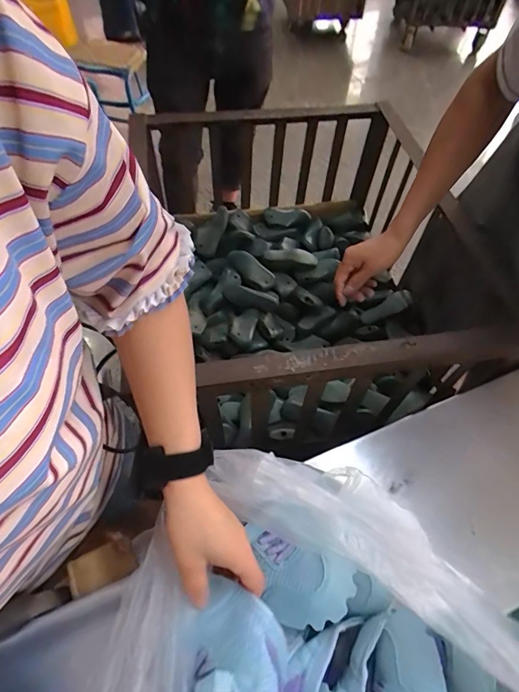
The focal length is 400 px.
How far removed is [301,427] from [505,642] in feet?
1.820

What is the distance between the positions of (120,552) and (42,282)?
373 millimetres

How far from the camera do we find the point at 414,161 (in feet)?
2.653

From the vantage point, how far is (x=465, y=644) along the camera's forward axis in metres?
0.287

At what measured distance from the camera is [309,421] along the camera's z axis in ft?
2.692

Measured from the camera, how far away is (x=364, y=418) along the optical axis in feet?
2.567

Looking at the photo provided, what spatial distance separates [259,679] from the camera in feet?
0.997

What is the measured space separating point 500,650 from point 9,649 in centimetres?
45.8

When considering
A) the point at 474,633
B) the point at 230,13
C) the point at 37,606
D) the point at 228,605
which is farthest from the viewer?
the point at 230,13

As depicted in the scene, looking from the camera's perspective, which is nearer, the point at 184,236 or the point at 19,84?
the point at 19,84

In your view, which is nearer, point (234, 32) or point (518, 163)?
point (518, 163)

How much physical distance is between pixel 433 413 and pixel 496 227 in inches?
17.14

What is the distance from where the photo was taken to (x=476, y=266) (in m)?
0.815

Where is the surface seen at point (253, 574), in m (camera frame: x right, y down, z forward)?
(-0.005, 0.199, 0.343)

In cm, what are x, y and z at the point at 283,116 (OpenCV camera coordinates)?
(5.8, -54.9, 94.6)

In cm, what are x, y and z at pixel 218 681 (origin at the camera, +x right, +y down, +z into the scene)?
(-3.1, 25.3, 29.8)

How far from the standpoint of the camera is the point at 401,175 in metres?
0.906

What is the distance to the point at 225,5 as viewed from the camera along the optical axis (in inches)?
39.83

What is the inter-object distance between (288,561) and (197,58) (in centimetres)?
122.2

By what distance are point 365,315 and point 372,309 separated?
2.7 cm

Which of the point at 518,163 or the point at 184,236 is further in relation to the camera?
the point at 518,163

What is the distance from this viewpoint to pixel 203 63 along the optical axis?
3.584 feet

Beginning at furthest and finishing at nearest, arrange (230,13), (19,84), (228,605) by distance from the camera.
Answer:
(230,13), (228,605), (19,84)
